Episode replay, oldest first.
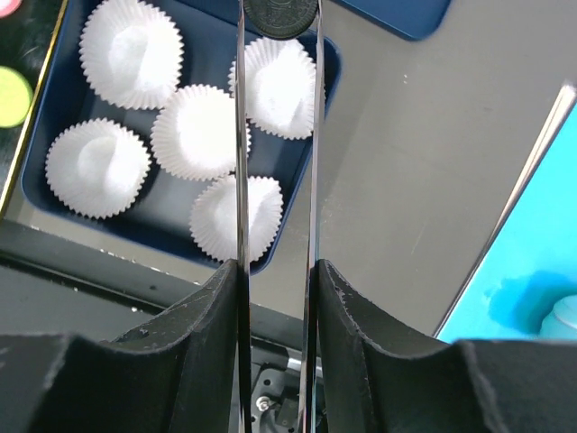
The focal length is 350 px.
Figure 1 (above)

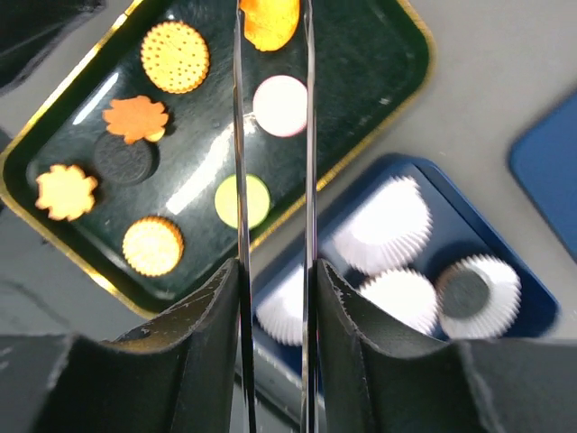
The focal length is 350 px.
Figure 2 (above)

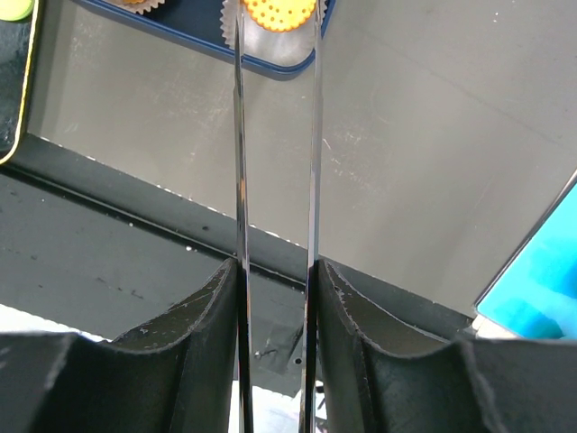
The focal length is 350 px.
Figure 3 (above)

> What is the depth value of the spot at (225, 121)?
287 millimeters.
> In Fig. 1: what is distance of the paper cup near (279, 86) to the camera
281 millimeters.
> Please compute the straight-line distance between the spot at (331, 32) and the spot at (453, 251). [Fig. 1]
229 millimeters.
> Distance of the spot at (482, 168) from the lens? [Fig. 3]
315 millimeters.
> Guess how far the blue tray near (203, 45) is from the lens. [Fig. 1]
288 millimeters.
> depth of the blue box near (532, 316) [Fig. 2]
289 millimeters.
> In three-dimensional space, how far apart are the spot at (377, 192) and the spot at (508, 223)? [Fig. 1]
135 millimeters.
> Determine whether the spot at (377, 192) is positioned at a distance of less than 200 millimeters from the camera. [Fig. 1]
Nope.
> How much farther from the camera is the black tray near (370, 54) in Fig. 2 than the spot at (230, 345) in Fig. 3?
158 millimeters.
